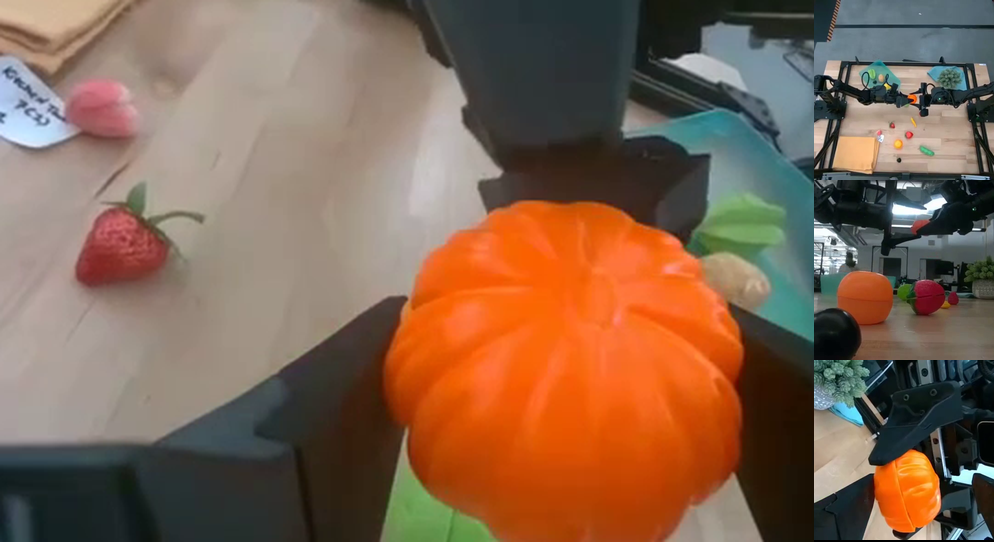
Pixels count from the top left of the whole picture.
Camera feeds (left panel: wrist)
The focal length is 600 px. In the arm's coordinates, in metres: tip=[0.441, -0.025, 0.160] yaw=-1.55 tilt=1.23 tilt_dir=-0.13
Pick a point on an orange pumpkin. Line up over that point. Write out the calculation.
Orange pumpkin: pixel (566, 373)
Going straight down, the gripper lands at: (545, 332)
Error right in the picture ≈ -0.008 m, after correcting for the viewing angle (in raw pixels, the point is right of the landing spot)
Error up in the picture ≈ -0.024 m
Picture right, in the arm's axes = (cos(yaw), sin(yaw)) = (cos(-1.55), sin(-1.55)) = (0.021, -1.000)
Picture up, in the arm's axes = (-sin(yaw), cos(yaw)) = (1.000, 0.021)
Move = error right × picture right + error up × picture up = -0.008 × (0.021, -1.000) + (-0.024) × (1.000, 0.021) = (-0.024, 0.007) m
New position = tip + move = (0.441, -0.025) + (-0.024, 0.007) = (0.417, -0.018) m
Length of the move = √((-0.024)² + 0.007²) = 0.025 m
Lined up before the move (within 0.02 m)? 0.025 ≥ 0.02, so no
